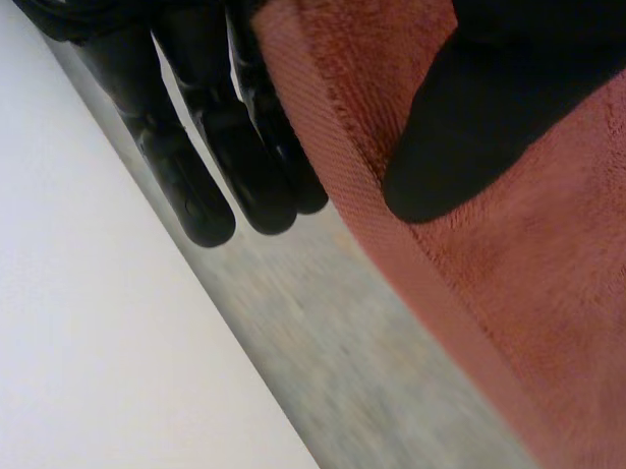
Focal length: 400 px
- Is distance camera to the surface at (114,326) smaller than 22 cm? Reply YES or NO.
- NO.
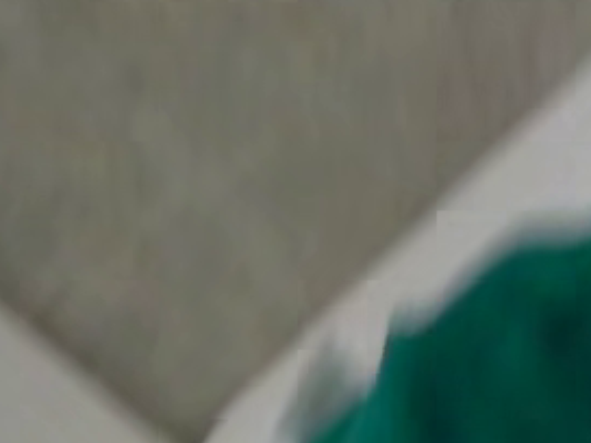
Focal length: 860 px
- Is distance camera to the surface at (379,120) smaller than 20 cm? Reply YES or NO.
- NO.
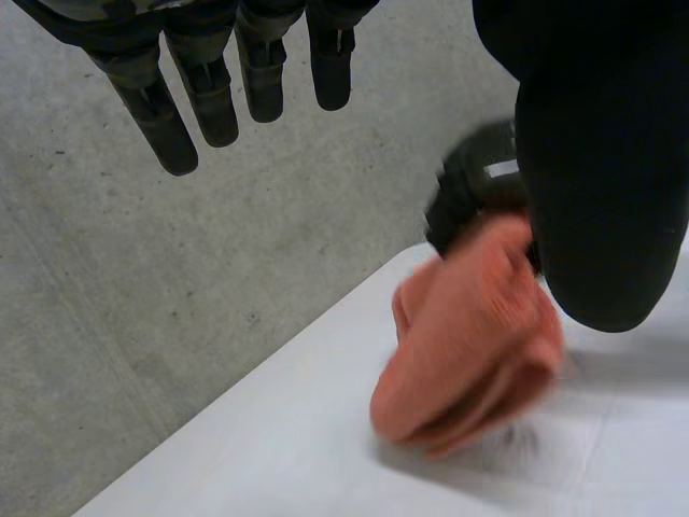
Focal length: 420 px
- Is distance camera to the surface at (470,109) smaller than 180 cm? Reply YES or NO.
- YES.
